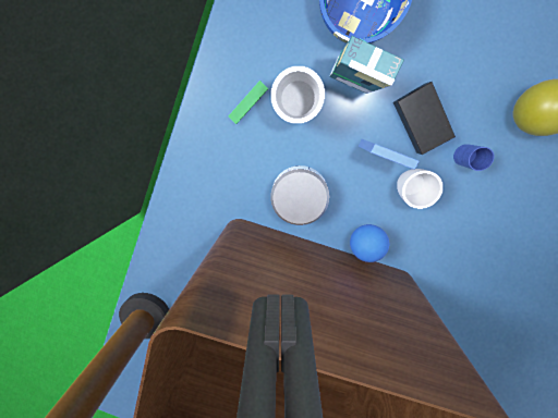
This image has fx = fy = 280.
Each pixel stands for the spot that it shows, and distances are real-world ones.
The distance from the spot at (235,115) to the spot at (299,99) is 92 millimetres.
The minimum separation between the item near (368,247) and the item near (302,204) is 56 millimetres.
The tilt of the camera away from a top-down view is 19 deg.
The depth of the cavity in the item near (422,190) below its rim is 40 millimetres.
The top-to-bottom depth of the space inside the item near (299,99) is 68 millimetres.
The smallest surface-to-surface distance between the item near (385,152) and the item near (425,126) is 22 millimetres.
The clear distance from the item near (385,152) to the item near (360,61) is 60 millimetres.
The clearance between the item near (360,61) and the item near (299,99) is 19 millimetres.
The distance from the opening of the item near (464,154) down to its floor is 37 millimetres.
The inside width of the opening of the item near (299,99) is 52 millimetres.
